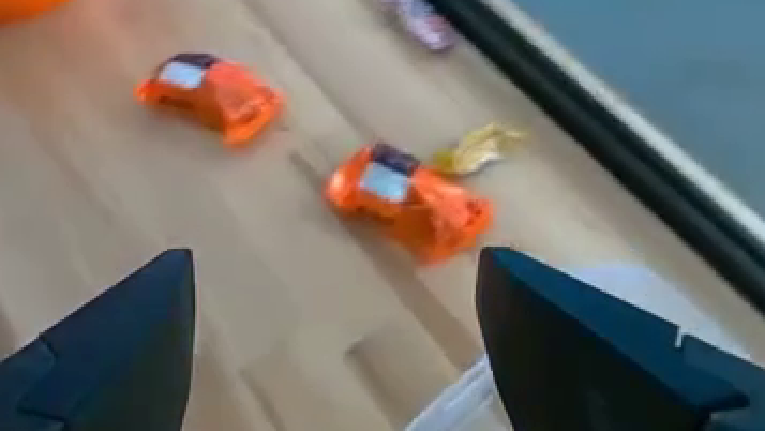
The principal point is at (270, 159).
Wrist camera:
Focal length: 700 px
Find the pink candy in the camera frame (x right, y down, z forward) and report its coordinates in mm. [85, -95, 456]
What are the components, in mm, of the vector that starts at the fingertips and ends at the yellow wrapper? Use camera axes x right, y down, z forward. [100, -26, 287]
